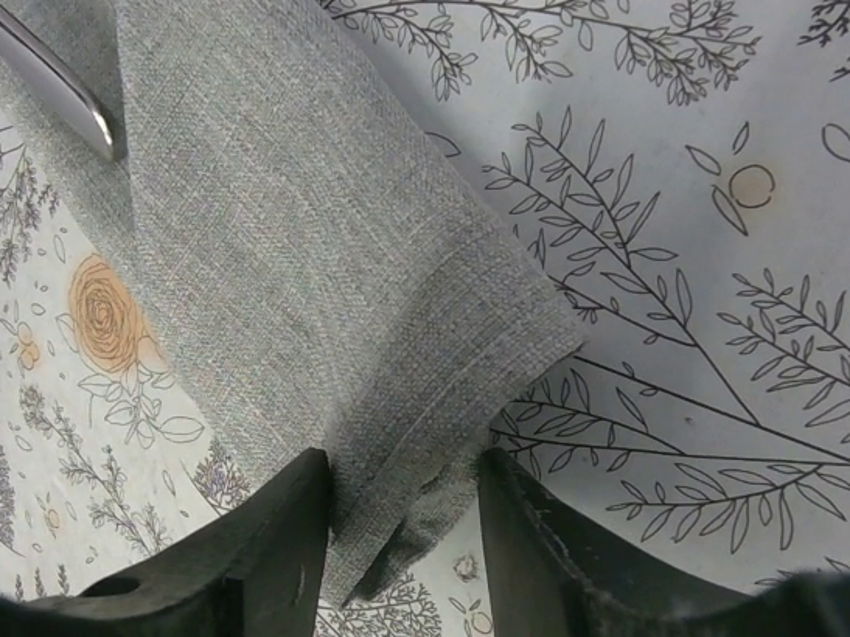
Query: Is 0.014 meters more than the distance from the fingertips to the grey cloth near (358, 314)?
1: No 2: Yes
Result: 1
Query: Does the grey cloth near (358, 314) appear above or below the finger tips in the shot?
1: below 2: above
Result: 2
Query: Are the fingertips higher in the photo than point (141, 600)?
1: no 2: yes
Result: 2
